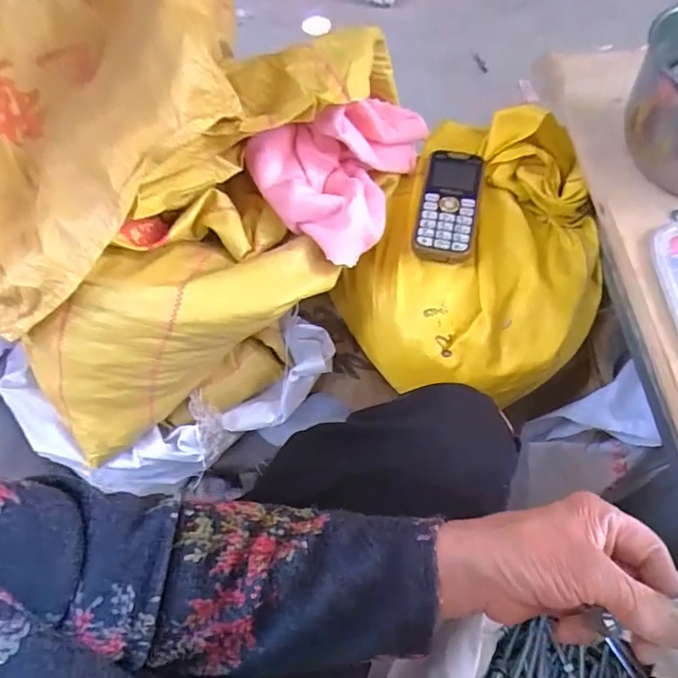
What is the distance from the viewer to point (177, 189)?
17.72 inches

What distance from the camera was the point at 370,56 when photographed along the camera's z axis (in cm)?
47.3

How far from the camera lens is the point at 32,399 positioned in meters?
0.538

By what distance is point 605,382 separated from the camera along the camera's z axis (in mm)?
524

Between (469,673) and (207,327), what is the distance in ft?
1.116

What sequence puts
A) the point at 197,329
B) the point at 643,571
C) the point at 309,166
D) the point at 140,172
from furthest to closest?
1. the point at 309,166
2. the point at 197,329
3. the point at 140,172
4. the point at 643,571

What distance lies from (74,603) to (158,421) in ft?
0.928

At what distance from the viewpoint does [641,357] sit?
45.3cm

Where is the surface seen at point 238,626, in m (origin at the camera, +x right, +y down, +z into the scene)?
(-0.057, 0.167, 0.277)

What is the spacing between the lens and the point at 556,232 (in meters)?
0.537

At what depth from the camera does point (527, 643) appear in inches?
16.47

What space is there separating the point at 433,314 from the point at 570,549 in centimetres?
27.0

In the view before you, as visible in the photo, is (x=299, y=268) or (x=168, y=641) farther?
(x=299, y=268)

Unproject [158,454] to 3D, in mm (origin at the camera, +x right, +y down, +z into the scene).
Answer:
(-185, 125, 540)

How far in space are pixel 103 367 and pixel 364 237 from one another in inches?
10.01

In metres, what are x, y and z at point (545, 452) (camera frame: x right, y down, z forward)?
(0.258, 0.142, 0.567)

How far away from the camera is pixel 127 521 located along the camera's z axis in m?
0.290

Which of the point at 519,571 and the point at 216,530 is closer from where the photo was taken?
the point at 519,571

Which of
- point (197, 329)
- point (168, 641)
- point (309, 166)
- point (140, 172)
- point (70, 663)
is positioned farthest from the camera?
point (309, 166)

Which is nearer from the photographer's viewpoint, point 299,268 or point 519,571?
point 519,571

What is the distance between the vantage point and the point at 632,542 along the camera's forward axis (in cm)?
24.7

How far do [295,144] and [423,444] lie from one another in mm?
297

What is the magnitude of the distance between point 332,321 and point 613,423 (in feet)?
1.053
